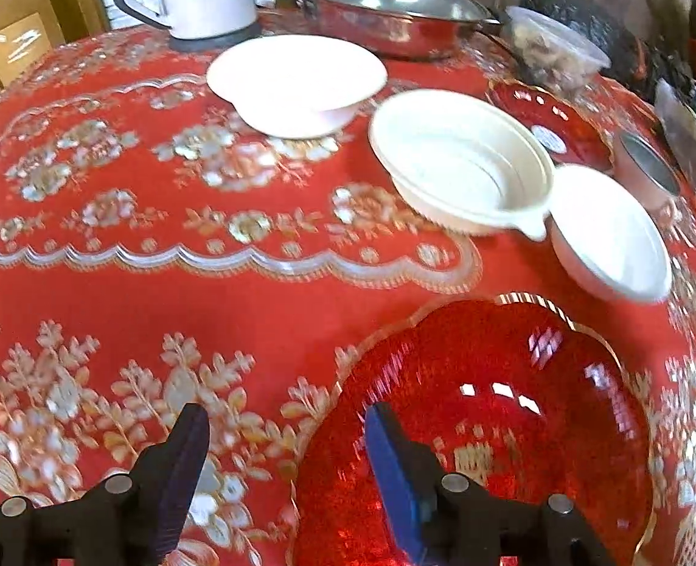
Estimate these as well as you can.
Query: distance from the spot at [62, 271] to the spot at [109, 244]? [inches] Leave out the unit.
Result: 1.7
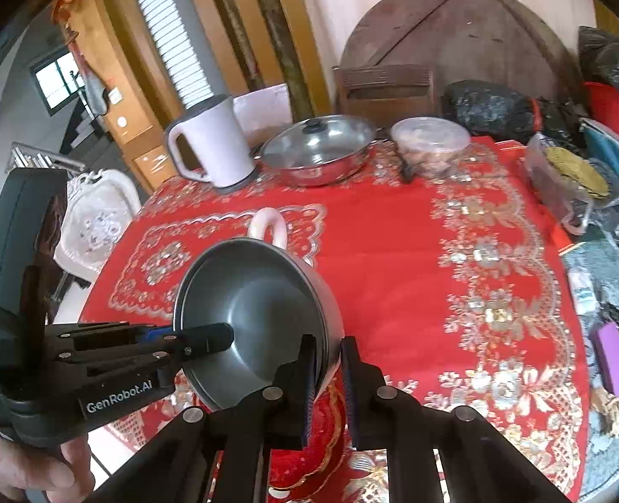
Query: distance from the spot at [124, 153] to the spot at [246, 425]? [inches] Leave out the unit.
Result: 66.3
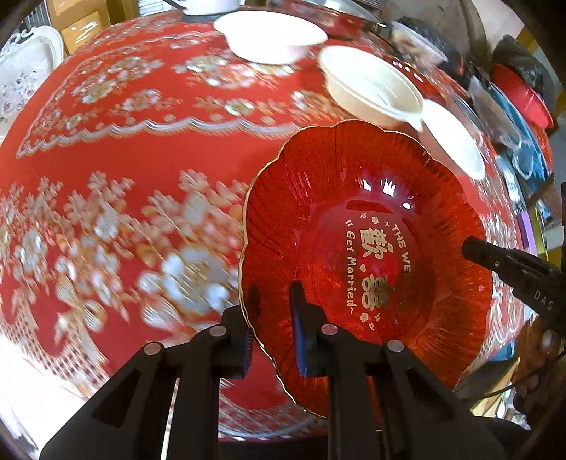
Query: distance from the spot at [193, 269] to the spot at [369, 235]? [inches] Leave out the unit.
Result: 5.2
